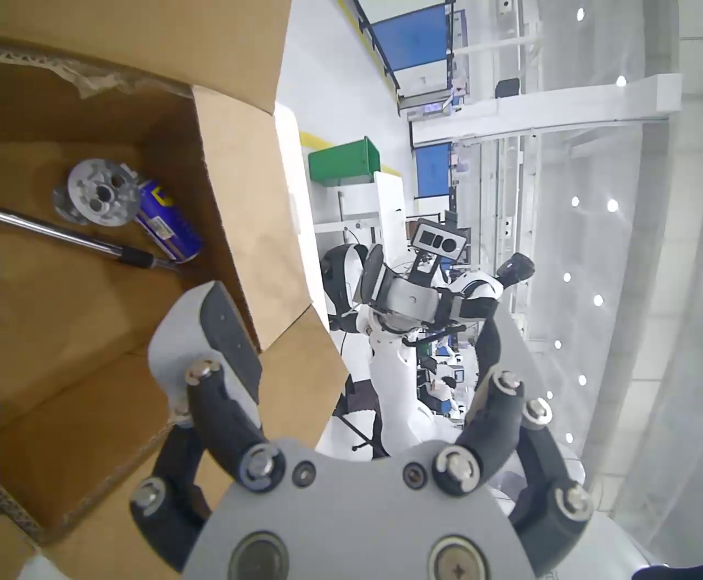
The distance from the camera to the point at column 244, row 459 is 57 mm.
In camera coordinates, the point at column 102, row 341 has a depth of 259 mm.
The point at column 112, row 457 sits 152 mm from the camera.
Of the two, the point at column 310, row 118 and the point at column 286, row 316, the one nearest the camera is the point at column 286, row 316.
